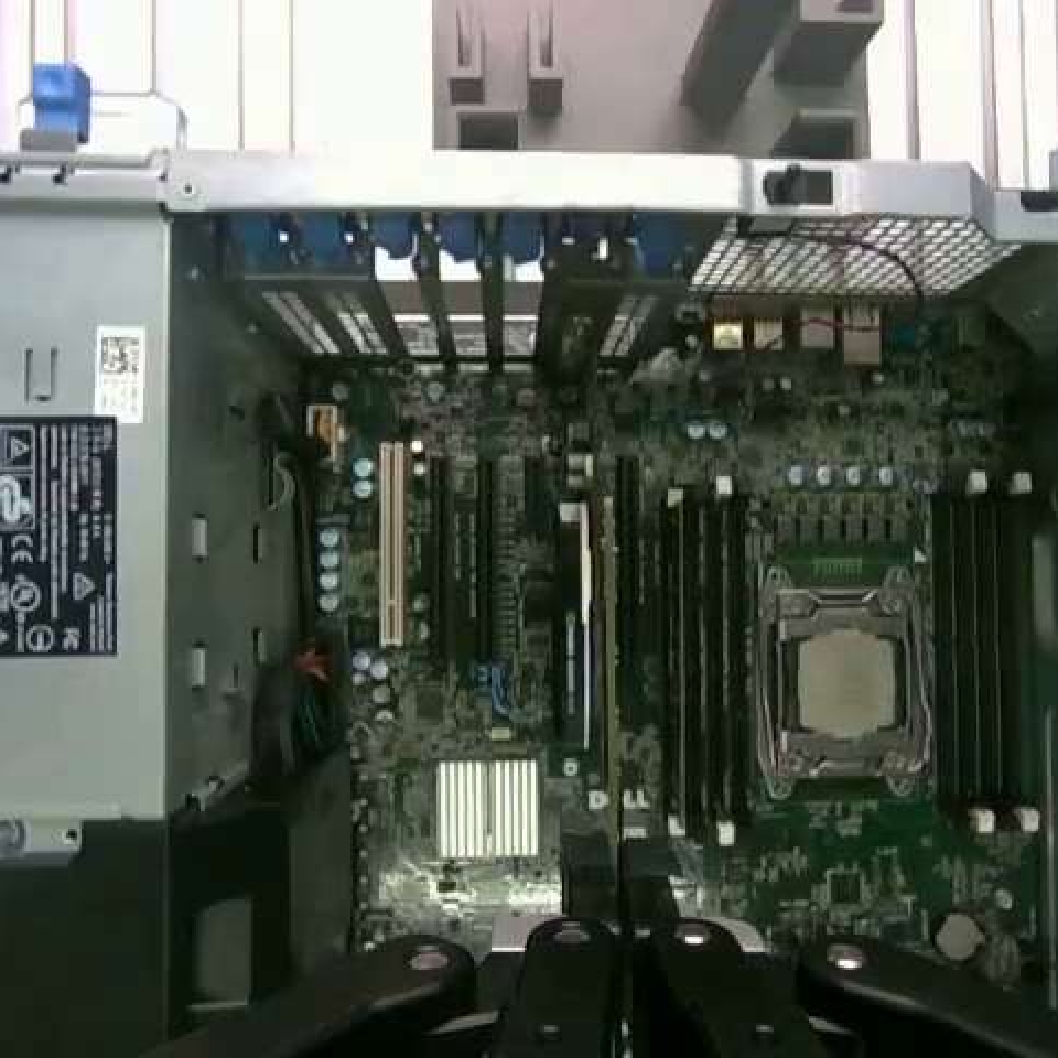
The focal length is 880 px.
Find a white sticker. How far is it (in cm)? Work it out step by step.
Pixel: (117, 342)
Endpoints: (120, 327), (120, 419)
Apparent size = 419 - 327 = 92 px
True size ~ 2.5 cm
Depth = focal length * true size / apparent size = 880 * 2.5 / 92 = 23.9 cm
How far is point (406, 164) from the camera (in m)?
0.235
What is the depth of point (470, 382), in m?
0.386
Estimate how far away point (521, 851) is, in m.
0.371
